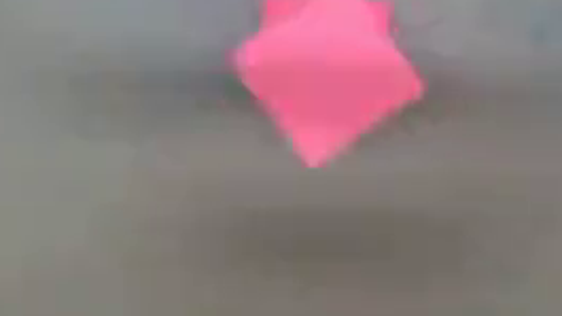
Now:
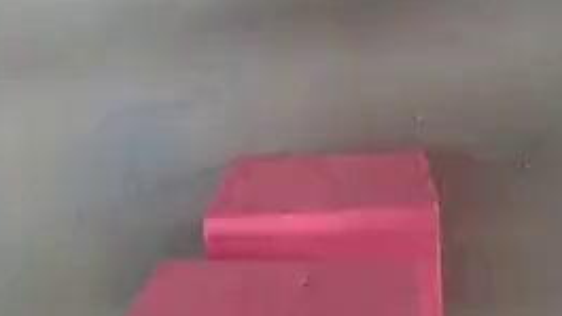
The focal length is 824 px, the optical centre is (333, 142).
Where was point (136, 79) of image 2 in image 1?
out of view
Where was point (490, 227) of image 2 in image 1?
[415, 54]
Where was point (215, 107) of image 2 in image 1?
out of view
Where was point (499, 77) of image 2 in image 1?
out of view
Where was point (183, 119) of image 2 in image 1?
out of view
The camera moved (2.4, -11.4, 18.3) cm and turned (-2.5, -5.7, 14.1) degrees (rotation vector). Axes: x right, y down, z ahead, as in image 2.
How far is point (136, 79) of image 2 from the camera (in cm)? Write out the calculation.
Match in image 1: out of view, so can't triangulate
Estimated depth ~ 26.6 cm
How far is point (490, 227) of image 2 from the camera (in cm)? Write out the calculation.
Match in image 1: (415, 54)
Lens distortion: small
Without the rotation = (415, 54) rotated by (2.5, 5.7, -14.1) degrees = (470, -12)
Parallax in y = -12 - 227 = -239 px
Pixels from centre = -12 - 142 = -154 px
Depth = (focal length * move down - pixels from centre * move ahead) / parallax = (824 * (-11.4) - (-154) * 18.3) / (-239) = (-9393.6 - (-2818.2)) / (-239) = -6575.4 / (-239) = 27.5 cm
